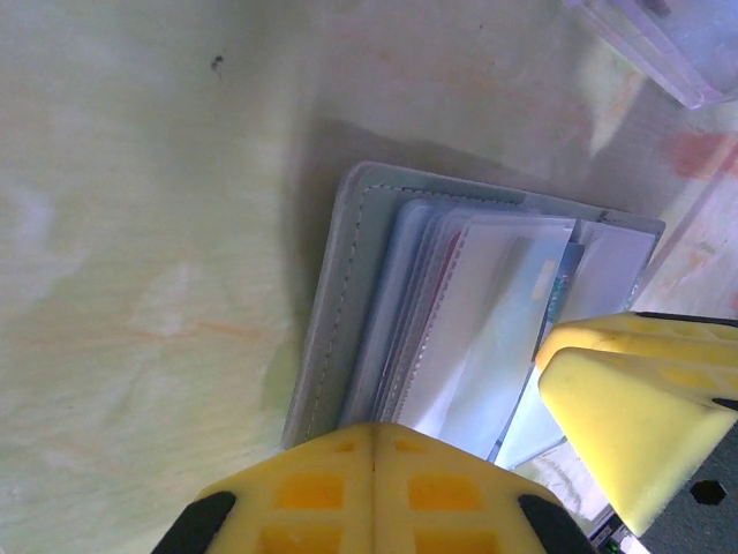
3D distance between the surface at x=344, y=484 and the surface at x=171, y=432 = 3 centimetres
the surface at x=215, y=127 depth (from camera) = 6 centimetres
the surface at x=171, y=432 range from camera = 8 centimetres
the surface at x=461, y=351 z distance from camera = 10 centimetres
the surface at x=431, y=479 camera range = 7 centimetres
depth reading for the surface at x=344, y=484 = 7 centimetres
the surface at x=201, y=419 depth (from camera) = 8 centimetres
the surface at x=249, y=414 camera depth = 8 centimetres
